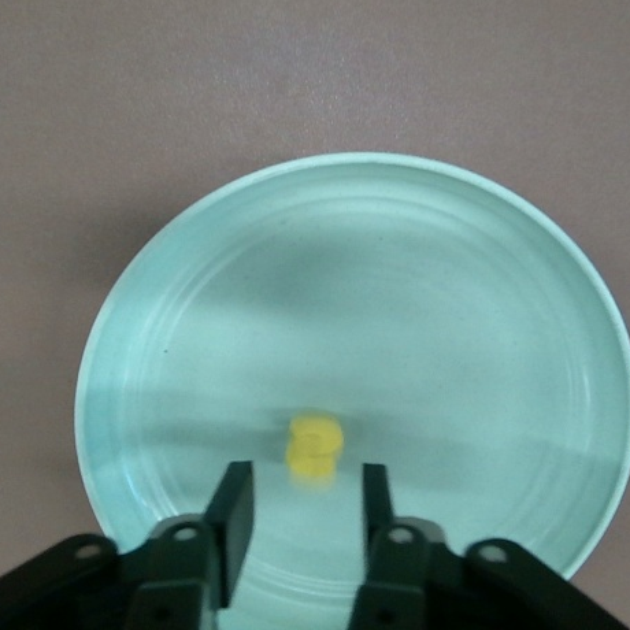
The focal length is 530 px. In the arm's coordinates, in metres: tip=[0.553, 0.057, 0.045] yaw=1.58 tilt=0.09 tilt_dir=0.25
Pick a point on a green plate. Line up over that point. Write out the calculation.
Green plate: pixel (391, 293)
Spot straight below the gripper: (312, 438)
Gap right in the image ≈ 0.030 m
Gap up in the image ≈ 0.055 m
Image right, in the arm's axes = (cos(yaw), sin(yaw)) = (cos(1.58), sin(1.58)) = (-0.009, 1.000)
Image up, in the arm's axes = (-sin(yaw), cos(yaw)) = (-1.000, -0.009)
Move = gap right * image right + gap up * image up = 0.030 * (-0.009, 1.000) + 0.055 * (-1.000, -0.009) = (-0.055, 0.030) m
New position = tip + move = (0.553, 0.057) + (-0.055, 0.030) = (0.498, 0.087) m
Length of the move = sqrt((-0.055)^2 + 0.030^2) = 0.063 m
Lined up before moving (within 0.02 m)? 0.063 >= 0.02, so no
